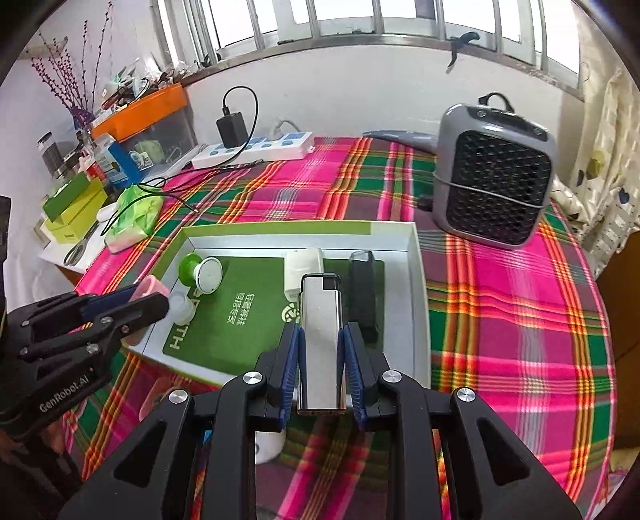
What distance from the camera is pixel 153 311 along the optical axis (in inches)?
4.98

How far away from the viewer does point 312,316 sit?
129 millimetres

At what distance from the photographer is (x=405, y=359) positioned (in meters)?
0.155

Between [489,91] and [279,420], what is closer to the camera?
[279,420]

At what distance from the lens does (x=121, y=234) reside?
27.6 centimetres

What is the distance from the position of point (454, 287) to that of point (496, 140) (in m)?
0.127

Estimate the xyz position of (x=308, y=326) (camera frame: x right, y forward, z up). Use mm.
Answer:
(-5, 126, -30)

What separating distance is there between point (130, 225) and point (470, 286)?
427 millimetres

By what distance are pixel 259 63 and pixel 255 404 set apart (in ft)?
2.120

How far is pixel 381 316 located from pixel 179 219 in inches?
12.27

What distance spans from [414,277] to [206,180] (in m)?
0.394

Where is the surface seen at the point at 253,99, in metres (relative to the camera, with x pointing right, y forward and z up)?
(-0.162, 0.495, 0.424)

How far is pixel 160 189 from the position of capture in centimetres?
41.9

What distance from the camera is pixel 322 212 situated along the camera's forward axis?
0.272 metres

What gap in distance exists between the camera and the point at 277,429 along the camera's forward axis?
63 mm

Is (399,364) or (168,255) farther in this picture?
(168,255)

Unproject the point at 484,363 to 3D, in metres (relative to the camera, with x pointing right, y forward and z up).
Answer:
(0.122, 0.140, -0.069)

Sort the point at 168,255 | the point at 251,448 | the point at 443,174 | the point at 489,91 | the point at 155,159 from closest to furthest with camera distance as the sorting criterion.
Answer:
the point at 251,448 < the point at 443,174 < the point at 168,255 < the point at 489,91 < the point at 155,159

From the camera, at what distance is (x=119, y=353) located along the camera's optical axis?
0.185m

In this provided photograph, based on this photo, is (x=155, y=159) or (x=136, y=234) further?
(x=155, y=159)

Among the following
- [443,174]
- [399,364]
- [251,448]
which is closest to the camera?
[251,448]

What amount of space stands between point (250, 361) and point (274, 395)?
11.1 centimetres

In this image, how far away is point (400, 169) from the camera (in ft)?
1.065
